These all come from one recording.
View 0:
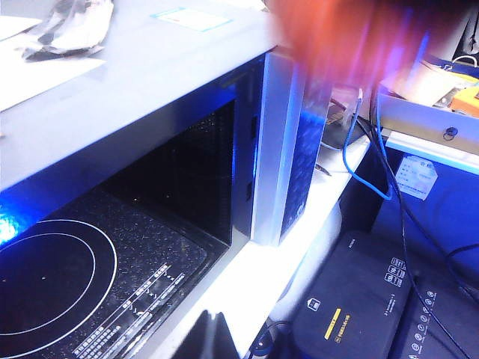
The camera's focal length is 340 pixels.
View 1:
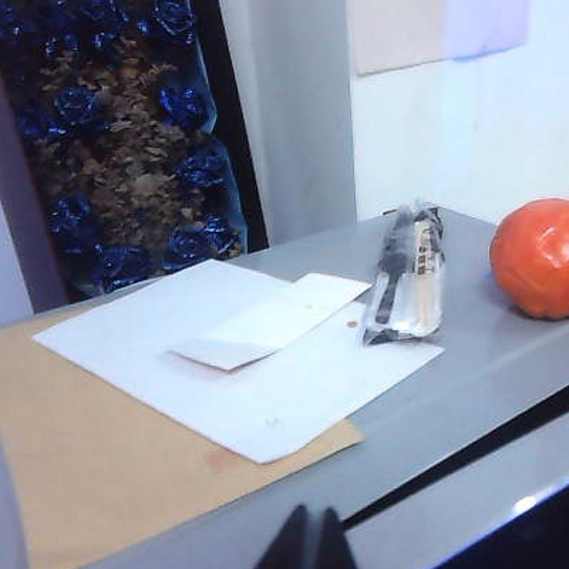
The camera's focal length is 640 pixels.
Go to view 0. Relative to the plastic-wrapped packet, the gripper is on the right.
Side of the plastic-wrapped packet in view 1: right.
